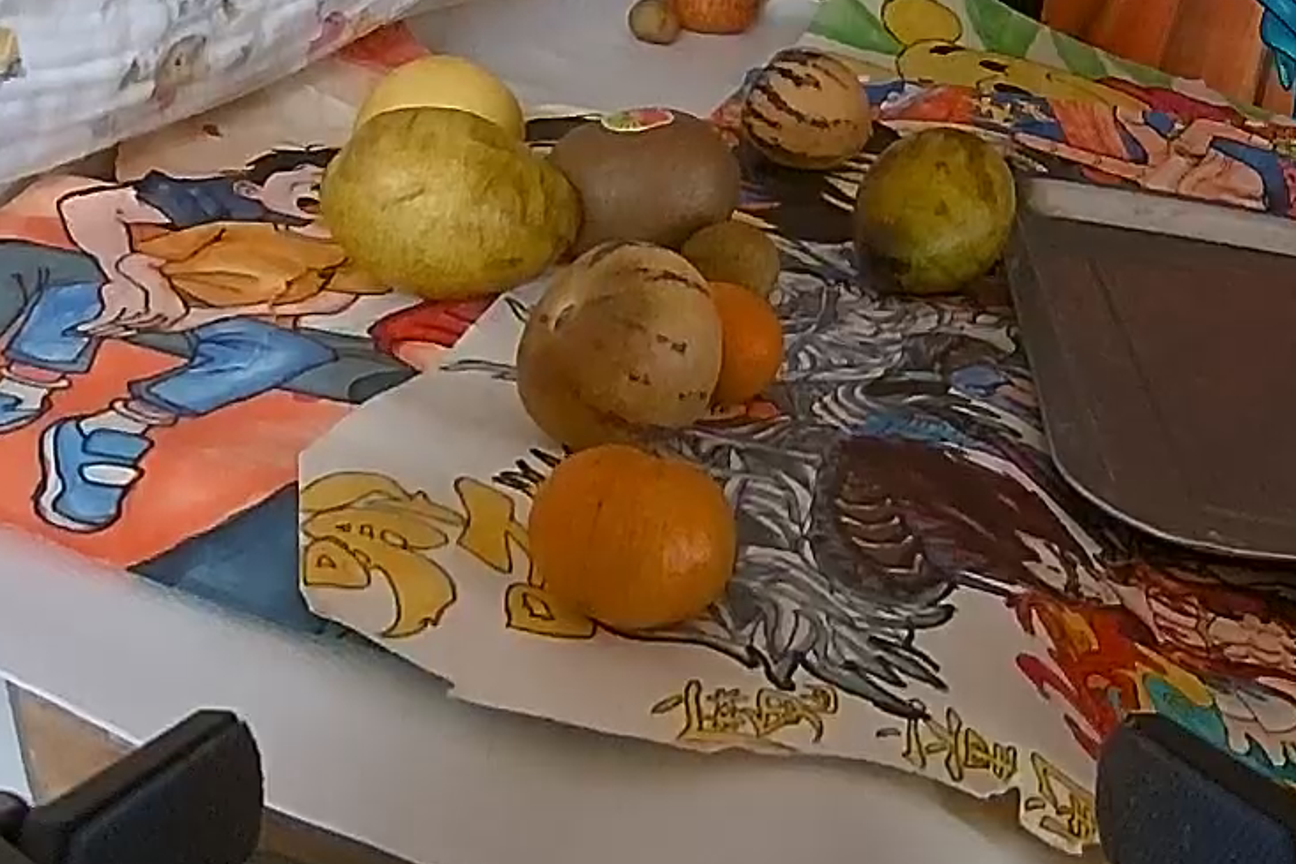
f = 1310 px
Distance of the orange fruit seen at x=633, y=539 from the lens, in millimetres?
229
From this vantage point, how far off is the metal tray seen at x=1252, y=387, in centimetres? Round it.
40
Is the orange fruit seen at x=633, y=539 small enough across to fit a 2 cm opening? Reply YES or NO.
NO
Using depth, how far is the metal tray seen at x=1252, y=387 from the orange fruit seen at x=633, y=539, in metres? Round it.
0.26
